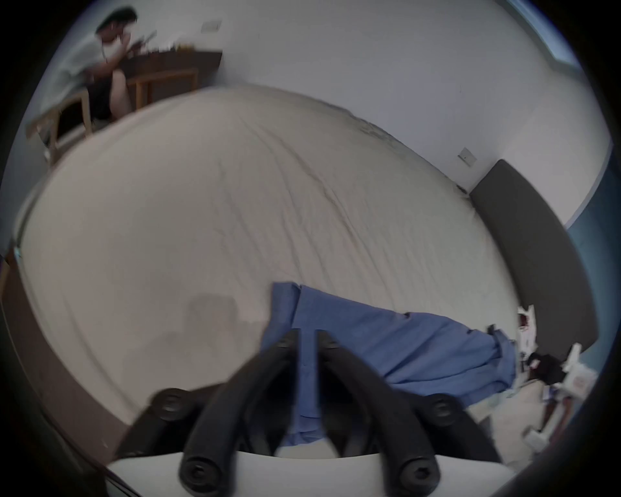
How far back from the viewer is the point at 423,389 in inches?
6.42

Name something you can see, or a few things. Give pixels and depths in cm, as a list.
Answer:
- shirt (387, 349): 18.5 cm

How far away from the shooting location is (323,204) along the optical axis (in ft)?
0.954

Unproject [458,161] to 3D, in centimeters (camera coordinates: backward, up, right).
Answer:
(-103.8, 69.0, 116.4)

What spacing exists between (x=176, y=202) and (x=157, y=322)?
156mm

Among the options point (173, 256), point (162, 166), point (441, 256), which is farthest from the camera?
point (441, 256)

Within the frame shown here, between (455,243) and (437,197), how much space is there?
274 mm

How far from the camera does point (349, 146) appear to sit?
0.530 m

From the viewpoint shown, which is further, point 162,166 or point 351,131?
point 351,131

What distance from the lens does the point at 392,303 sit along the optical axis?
229mm

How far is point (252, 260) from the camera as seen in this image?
0.194 meters

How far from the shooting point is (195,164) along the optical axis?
25.0 cm

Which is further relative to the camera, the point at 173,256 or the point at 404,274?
the point at 404,274

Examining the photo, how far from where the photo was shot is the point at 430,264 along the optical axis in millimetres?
318

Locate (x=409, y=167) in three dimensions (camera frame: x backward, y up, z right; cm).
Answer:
(-69.0, 36.1, 43.5)

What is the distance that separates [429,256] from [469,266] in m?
0.239

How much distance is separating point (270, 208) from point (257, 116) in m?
0.422

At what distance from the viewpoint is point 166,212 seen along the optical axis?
18.5 cm
